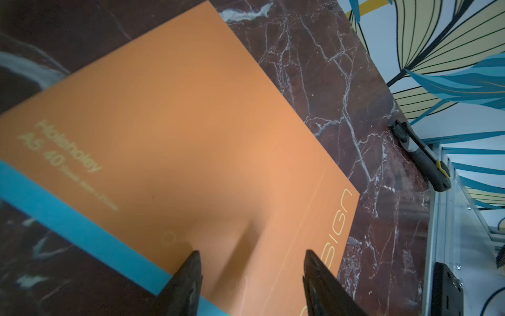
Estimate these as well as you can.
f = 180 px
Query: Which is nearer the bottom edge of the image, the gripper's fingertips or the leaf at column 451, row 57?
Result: the gripper's fingertips
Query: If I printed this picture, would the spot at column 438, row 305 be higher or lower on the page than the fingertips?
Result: lower
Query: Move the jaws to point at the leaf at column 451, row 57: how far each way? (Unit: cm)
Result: right: 30.2 cm, up: 9.4 cm
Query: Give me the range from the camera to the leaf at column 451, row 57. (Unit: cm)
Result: 26.6 cm
